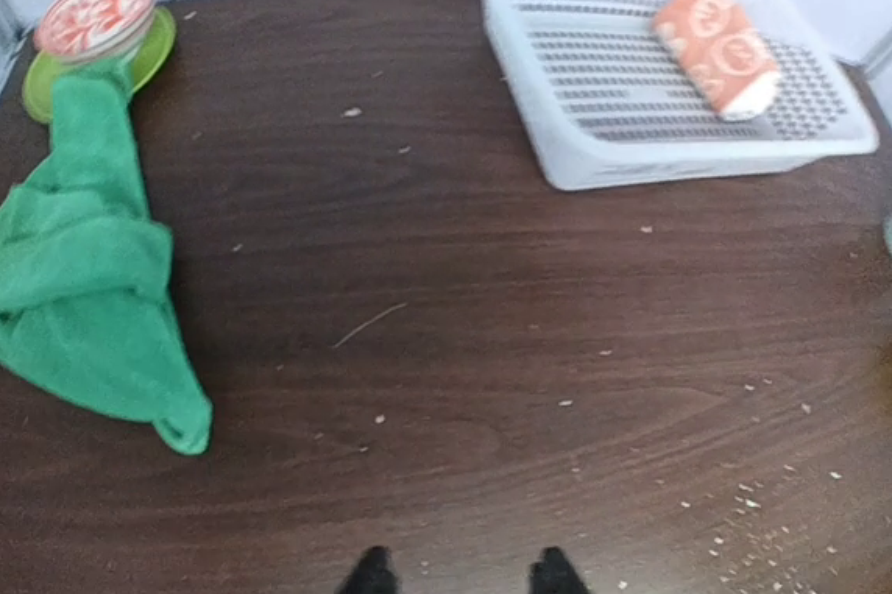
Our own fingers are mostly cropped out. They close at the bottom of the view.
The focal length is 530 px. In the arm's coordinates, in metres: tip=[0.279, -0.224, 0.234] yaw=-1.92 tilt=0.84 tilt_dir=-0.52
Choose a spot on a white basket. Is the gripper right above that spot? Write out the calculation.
White basket: at (613, 116)
Spot straight below the gripper: (397, 528)
Gap right in the picture: about 0.171 m
Gap up in the picture: about 0.329 m
Picture right, in the arm's axes = (cos(yaw), sin(yaw)) = (cos(-1.92), sin(-1.92)) = (-0.342, -0.940)
Picture up, in the arm's axes = (-sin(yaw), cos(yaw)) = (0.940, -0.342)
Move = gap right * picture right + gap up * picture up = 0.171 * (-0.342, -0.940) + 0.329 * (0.940, -0.342) = (0.251, -0.273) m
Target = tip + move = (0.279, -0.224) + (0.251, -0.273) = (0.530, -0.497) m
Distance to move = sqrt(0.251^2 + (-0.273)^2) = 0.371 m
Lined up (within 0.02 m)? 0.371 >= 0.02, so no
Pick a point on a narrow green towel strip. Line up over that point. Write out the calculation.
Narrow green towel strip: at (60, 284)
Spot straight below the gripper: (397, 528)
Gap right in the picture: about -0.227 m
Gap up in the picture: about 0.125 m
Picture right, in the arm's axes = (cos(yaw), sin(yaw)) = (cos(-1.92), sin(-1.92)) = (-0.342, -0.940)
Picture up, in the arm's axes = (-sin(yaw), cos(yaw)) = (0.940, -0.342)
Move = gap right * picture right + gap up * picture up = -0.227 * (-0.342, -0.940) + 0.125 * (0.940, -0.342) = (0.195, 0.171) m
Target = tip + move = (0.279, -0.224) + (0.195, 0.171) = (0.474, -0.053) m
Distance to move = sqrt(0.195^2 + 0.171^2) = 0.259 m
Lined up before moving (within 0.02 m)? 0.259 >= 0.02, so no
